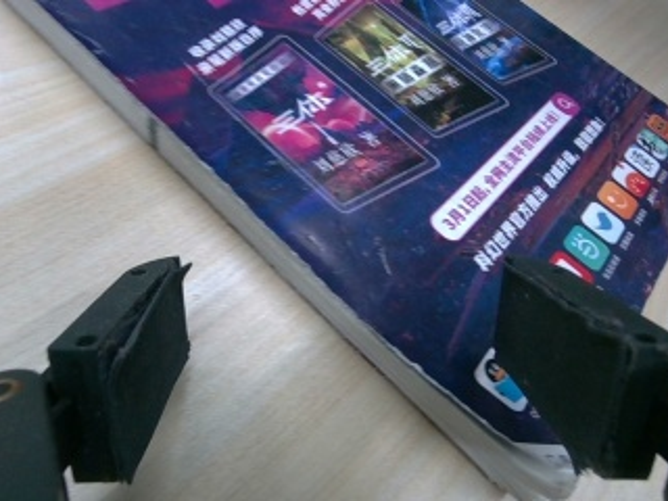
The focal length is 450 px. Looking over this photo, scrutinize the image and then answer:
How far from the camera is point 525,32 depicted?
0.199 meters

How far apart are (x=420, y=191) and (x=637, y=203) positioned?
3.36 inches

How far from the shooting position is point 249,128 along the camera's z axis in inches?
5.19

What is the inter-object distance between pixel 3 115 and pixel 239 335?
0.093 meters

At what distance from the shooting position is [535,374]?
8.3 centimetres

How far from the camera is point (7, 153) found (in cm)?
11.8

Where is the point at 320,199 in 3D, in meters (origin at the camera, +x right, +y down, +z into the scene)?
(-0.004, -0.014, 0.127)

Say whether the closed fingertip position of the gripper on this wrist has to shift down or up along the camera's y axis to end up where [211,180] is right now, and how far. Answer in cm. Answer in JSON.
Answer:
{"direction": "up", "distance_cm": 2.7}

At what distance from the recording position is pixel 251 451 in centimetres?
10.1

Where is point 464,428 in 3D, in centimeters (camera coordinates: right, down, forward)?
(3.1, 4.3, 11.0)

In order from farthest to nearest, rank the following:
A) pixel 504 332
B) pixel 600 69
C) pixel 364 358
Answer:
pixel 600 69
pixel 364 358
pixel 504 332

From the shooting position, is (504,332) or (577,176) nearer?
(504,332)

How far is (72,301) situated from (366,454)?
0.079m

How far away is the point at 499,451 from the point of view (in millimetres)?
105

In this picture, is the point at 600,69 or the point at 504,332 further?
the point at 600,69

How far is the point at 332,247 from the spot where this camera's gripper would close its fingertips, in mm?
11

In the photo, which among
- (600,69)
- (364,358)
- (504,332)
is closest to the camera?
(504,332)

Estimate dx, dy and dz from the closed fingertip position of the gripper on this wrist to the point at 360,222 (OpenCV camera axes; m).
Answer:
(0.004, -0.015, 0.013)

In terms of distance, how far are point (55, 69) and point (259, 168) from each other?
74 mm

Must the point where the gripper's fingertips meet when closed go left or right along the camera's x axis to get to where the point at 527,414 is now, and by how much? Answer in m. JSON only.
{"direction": "right", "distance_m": 0.038}

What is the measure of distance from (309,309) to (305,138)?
5.2 cm

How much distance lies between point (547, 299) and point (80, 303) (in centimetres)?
10.1

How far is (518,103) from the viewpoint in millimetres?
173

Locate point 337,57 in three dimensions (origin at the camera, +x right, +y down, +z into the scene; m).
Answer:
(0.001, -0.067, 0.158)

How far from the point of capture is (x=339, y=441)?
0.107 metres

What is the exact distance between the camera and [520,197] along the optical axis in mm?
149

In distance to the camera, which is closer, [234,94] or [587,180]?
[234,94]
